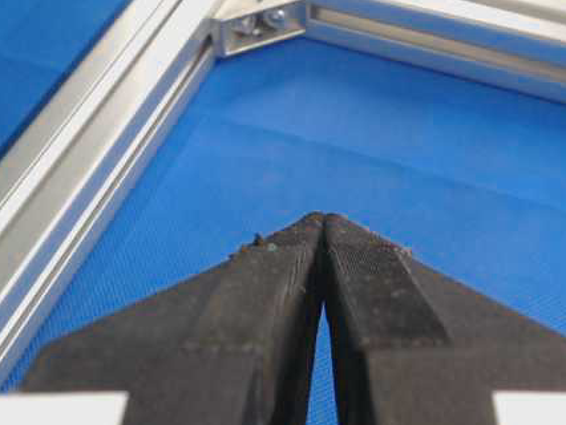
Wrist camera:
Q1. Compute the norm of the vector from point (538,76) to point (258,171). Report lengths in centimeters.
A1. 11.3

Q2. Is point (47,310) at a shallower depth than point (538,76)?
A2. yes

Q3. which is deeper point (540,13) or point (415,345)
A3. point (540,13)

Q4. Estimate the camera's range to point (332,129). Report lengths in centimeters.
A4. 31.3

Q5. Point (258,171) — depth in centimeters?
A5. 29.9

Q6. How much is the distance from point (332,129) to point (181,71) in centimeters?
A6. 5.9

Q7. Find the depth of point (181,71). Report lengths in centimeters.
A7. 31.0

